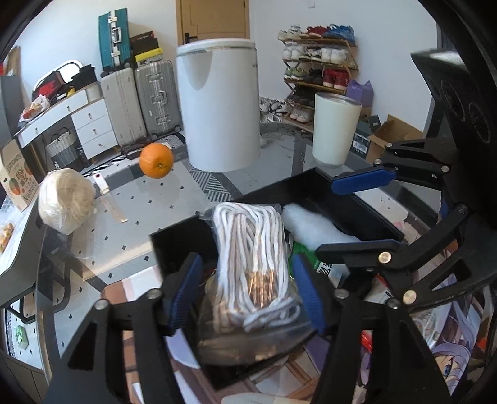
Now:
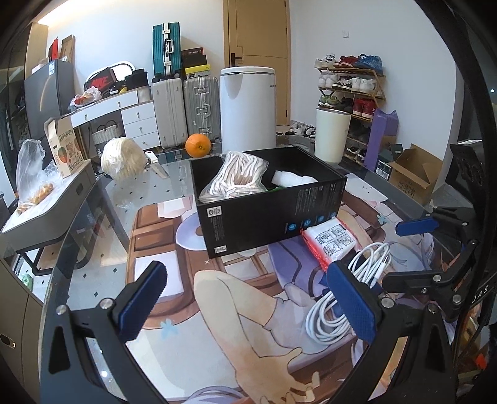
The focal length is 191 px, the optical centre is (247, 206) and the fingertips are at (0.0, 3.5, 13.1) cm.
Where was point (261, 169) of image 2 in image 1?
[281, 238]
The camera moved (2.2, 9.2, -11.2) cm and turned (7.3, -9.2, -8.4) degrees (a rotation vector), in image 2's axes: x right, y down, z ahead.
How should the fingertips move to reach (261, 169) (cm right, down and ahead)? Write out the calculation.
Match in image 1: (281, 238)
Lens distortion: small
Corrected for the turn = (281, 238) rotated by (-7.3, 9.2, 8.4) degrees = (308, 273)
Shift in y = 273 - 169 = 104 px
Pixels from centre = 273 - 206 = 67 px
Depth = (focal length · move down - pixels from centre · move ahead) / shift = (191 · 9.2 - 67 · (-11.2)) / 104 = (1757.2 - (-750.4)) / 104 = 2507.6 / 104 = 24.1 cm
Right of the camera = (x - centre x) · depth / focal length = (261 - 247) · 24.1 / 191 = 1.8 cm
Down from the camera = (y - centre y) · depth / focal length = (169 - 206) · 24.1 / 191 = -4.7 cm
Offset = (right, down, depth) - fingertips = (1.8, -4.7, 24.1) - (0.0, 3.5, 13.1) = (1.8, -8.2, 11.0) cm
Between the fingers? no
